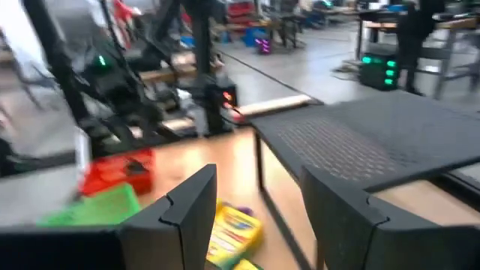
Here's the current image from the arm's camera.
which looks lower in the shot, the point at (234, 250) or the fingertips The point at (234, 250)
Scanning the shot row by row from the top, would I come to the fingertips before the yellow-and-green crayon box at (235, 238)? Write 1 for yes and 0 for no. 1
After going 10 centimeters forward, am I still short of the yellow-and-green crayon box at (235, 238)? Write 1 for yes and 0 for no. 1
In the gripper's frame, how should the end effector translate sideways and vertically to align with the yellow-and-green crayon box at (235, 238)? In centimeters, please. Left 1.5 centimeters, down 21.6 centimeters
